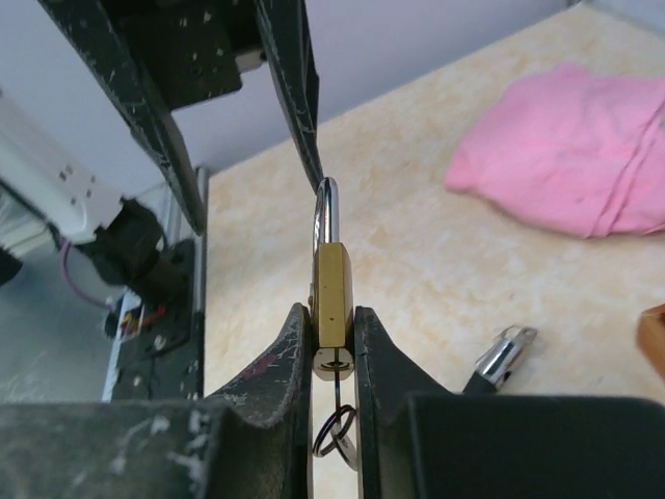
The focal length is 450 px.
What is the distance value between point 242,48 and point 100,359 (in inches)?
20.13

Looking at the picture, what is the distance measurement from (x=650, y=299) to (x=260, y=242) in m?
0.46

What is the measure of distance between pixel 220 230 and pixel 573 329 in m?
0.50

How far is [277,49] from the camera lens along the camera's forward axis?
177 millimetres

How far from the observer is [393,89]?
816 millimetres

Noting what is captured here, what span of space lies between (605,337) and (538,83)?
351 millimetres

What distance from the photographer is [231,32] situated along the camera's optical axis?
21.4 centimetres

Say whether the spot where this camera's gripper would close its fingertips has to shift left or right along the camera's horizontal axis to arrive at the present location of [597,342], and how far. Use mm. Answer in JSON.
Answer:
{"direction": "right", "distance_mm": 219}

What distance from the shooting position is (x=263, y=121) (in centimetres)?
82.1

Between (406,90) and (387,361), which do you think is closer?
(387,361)

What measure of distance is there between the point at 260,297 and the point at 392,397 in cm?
49.7

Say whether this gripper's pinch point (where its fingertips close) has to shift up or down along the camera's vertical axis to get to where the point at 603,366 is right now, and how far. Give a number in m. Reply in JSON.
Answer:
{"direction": "down", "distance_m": 0.073}

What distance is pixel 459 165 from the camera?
53.8cm

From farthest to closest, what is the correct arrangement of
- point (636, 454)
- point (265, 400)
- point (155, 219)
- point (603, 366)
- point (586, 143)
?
point (155, 219) → point (586, 143) → point (603, 366) → point (265, 400) → point (636, 454)

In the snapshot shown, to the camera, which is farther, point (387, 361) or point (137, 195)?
point (137, 195)

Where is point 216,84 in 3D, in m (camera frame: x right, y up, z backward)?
(-0.057, 0.081, -0.224)

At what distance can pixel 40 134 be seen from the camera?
467 millimetres

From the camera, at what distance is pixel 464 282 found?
17.92 inches

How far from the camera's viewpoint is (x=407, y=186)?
0.59m

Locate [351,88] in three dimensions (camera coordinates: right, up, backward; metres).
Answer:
(0.035, 0.287, -0.805)

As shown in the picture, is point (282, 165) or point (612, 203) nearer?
point (612, 203)

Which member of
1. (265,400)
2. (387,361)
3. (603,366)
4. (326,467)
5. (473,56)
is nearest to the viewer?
(265,400)

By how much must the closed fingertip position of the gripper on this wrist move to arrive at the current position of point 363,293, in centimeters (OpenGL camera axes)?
(3.1, -2.8, -35.1)

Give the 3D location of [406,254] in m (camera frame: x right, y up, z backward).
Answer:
(0.086, -0.005, -0.513)

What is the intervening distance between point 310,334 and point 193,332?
1.573 ft

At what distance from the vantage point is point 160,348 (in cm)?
55.5

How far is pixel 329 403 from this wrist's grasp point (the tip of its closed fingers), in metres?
0.28
